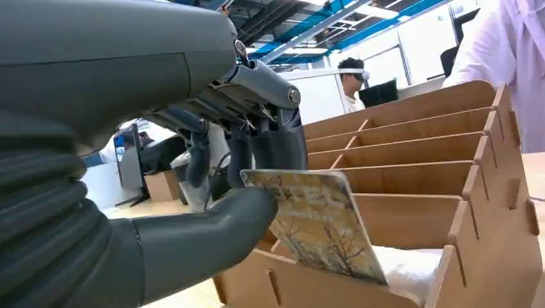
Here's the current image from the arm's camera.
Which of the spot at (409, 290) or the spot at (487, 284) is the shorter distance from the camera?
The spot at (409, 290)

Ranking the spot at (402, 285) and the spot at (498, 229) by distance from the camera, which comes out farther?
The spot at (498, 229)

Estimate depth: the spot at (389, 217). Roughly is fine.
0.17 m

0.054 m — is the spot at (476, 252) closer than that to the camera? True or false?
False

I'd like to know the distance between the spot at (476, 252) and the spot at (409, 290). Roughly is fine.
0.04 m

